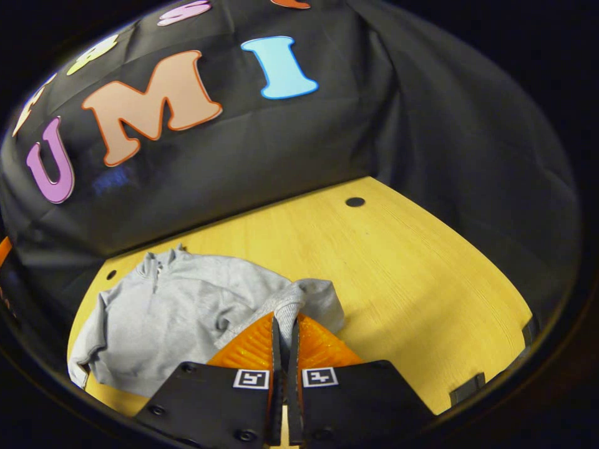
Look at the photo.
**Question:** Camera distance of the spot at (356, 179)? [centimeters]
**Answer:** 67.7 cm

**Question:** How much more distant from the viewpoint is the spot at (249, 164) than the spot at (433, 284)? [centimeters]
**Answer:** 25.2 cm

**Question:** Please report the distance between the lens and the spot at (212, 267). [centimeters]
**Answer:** 39.4 cm

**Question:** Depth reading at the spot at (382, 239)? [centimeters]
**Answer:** 40.6 cm

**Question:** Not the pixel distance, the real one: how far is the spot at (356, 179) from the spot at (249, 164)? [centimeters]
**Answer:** 37.3 cm

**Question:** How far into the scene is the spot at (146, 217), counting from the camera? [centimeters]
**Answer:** 51.7 cm

